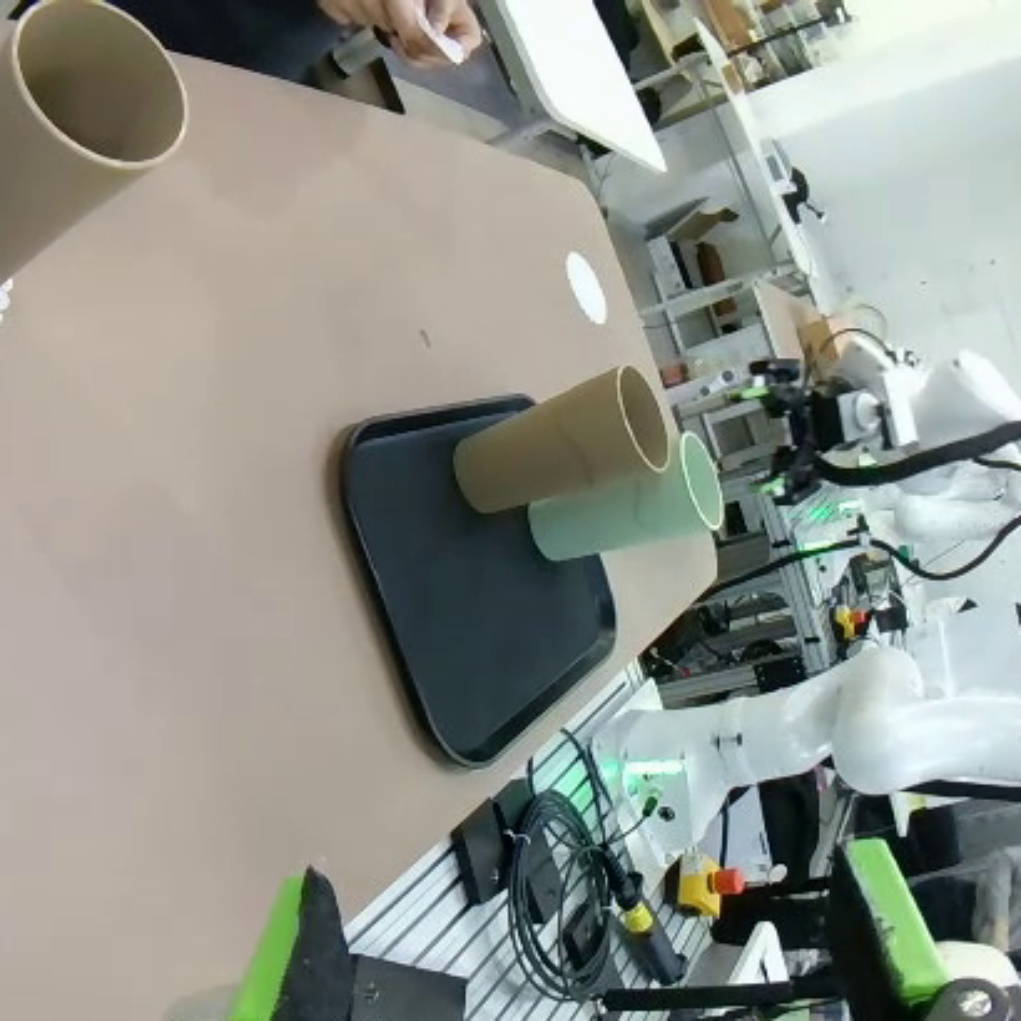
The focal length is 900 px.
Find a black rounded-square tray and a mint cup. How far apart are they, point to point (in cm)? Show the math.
Black rounded-square tray: pixel (499, 628), depth ≈ 73.1 cm
Mint cup: pixel (676, 504), depth ≈ 72.7 cm
Gap across the image ≈ 17.7 cm
Depth gap = 73.1 - 72.7 = 0.4 cm
Distance = √(gap across the image² + depth gap²) = √(17.7² + 0.4²) = 17.7 cm
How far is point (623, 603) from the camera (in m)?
0.95
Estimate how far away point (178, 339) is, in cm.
49.8
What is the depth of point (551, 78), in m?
1.24
